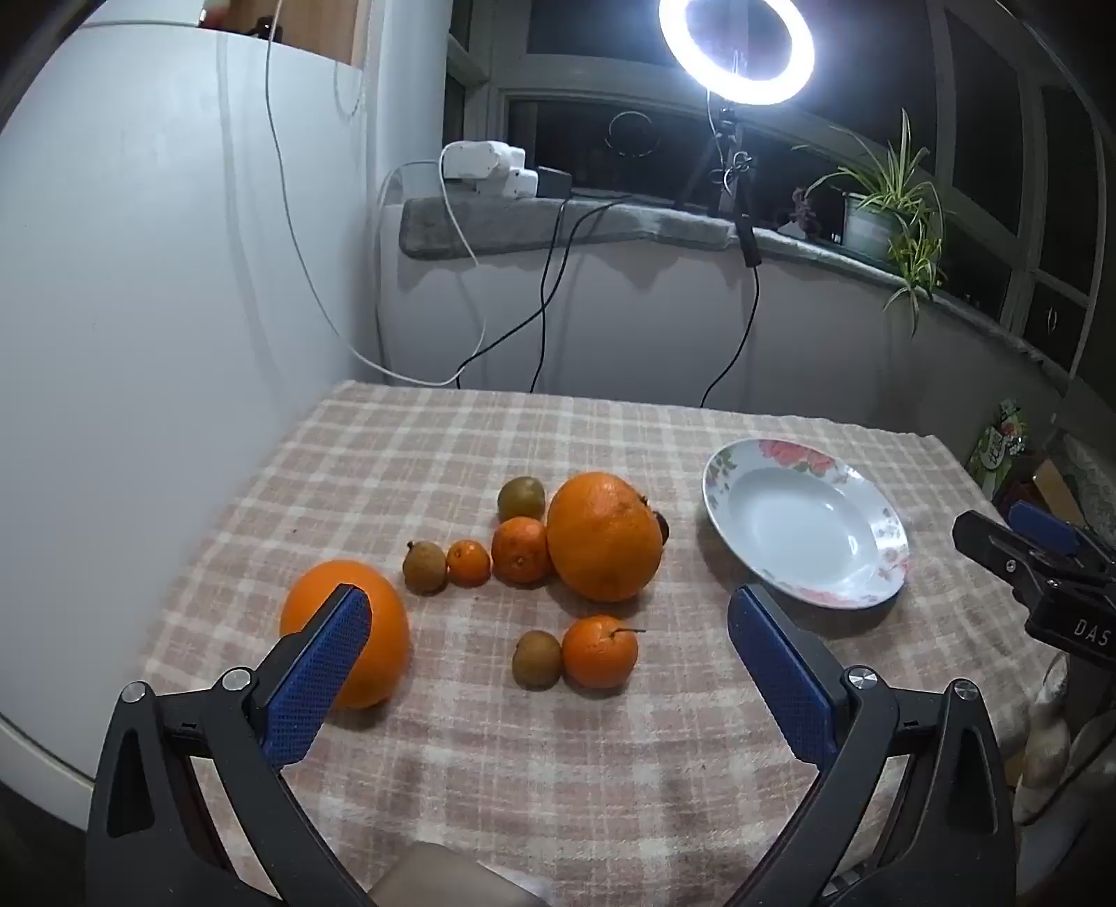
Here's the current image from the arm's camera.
- I'd like to know which is nearer the camera: the flowered white plate or the large orange near (x=602, y=530).
1: the large orange 2: the flowered white plate
- 1: the large orange
- How wide is the large orange near (x=602, y=530), so I know how far to open the claw?
1: 70mm 2: 122mm
- 1: 70mm
- Straight-line distance, the large orange near (x=602, y=530) to the flowered white plate near (x=792, y=511)?
1: 297mm 2: 457mm 3: 193mm 4: 126mm
- 3: 193mm
